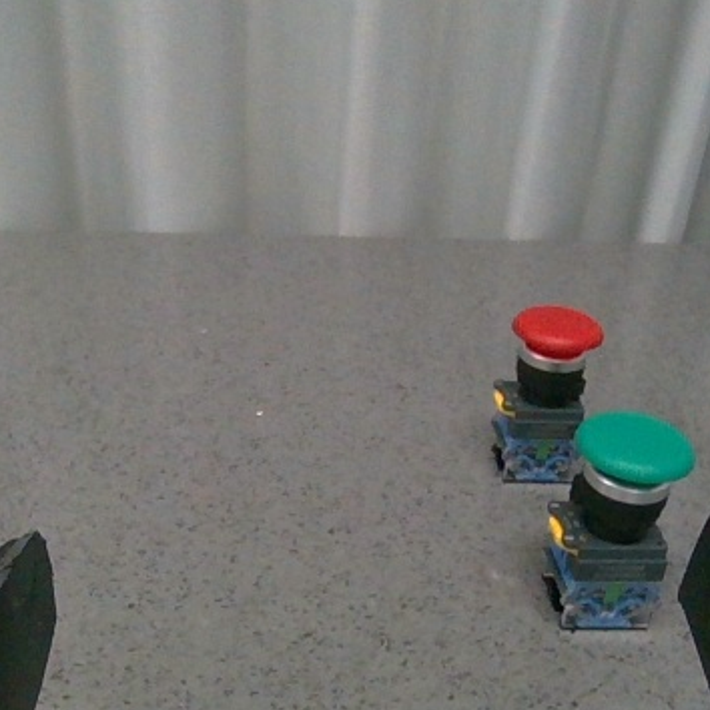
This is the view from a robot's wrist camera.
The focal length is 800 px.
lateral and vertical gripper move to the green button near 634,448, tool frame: right 10.5 cm, down 8.2 cm
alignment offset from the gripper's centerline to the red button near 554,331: right 10.4 cm, down 8.3 cm
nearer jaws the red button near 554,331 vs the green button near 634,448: green button
